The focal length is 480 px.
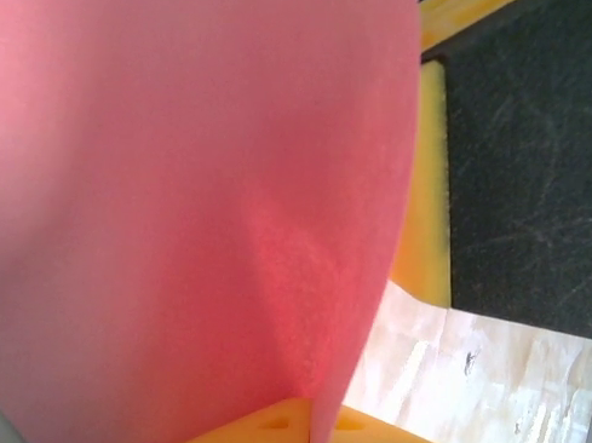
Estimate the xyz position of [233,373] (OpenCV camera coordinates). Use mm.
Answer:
(-11, 28, 85)

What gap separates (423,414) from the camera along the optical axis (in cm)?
14.1

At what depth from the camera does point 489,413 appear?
0.594 feet

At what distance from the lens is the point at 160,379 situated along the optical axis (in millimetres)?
75

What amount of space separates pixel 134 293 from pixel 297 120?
4.6 cm

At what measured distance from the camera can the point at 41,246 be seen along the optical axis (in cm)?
6.3

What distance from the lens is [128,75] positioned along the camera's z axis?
7.2 centimetres

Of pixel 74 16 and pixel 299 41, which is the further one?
pixel 299 41

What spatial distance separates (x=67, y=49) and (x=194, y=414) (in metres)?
0.06

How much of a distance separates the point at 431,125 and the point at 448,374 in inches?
4.19

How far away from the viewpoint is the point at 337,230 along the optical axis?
0.324 feet

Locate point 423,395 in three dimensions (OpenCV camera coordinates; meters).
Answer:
(0.039, 0.053, 0.140)

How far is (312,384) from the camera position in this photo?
0.318ft

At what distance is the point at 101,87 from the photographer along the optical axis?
69 millimetres

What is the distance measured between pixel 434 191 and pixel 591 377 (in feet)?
1.08

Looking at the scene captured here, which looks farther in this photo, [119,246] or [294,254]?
[294,254]

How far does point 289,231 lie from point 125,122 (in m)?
0.04

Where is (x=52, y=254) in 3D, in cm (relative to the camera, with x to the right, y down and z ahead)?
(-3.3, 0.5, 6.4)

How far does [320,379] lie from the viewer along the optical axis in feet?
0.32

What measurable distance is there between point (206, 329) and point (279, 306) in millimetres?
17

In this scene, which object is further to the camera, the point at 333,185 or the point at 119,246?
the point at 333,185
